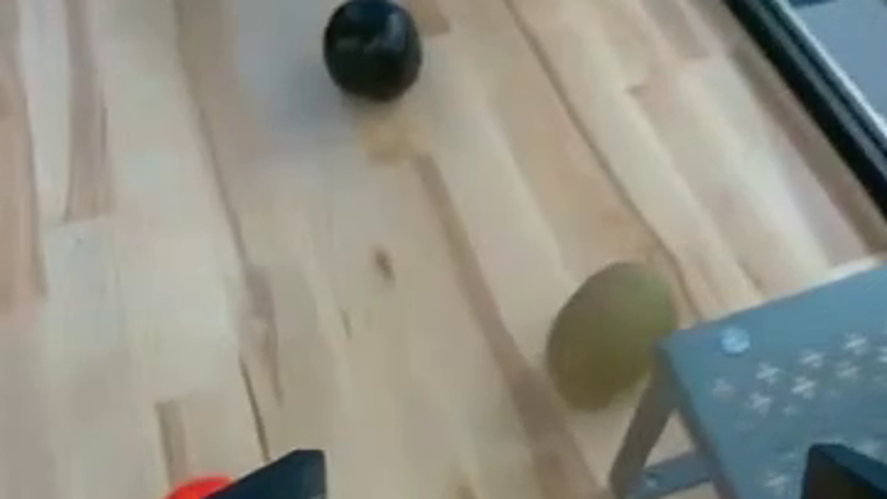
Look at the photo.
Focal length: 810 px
In standard pixel coordinates, does the dark plum have a smaller x-coordinate than the kiwi?
(A) no (B) yes
-> B
Suppose the picture is rotated 180 degrees. Which side of the gripper would the dark plum then be on, left or right?
(A) right (B) left
-> A
In pixel coordinates where y counts downward from the top row, which of the kiwi or the dark plum has the smaller y value?
(A) the kiwi (B) the dark plum
-> B
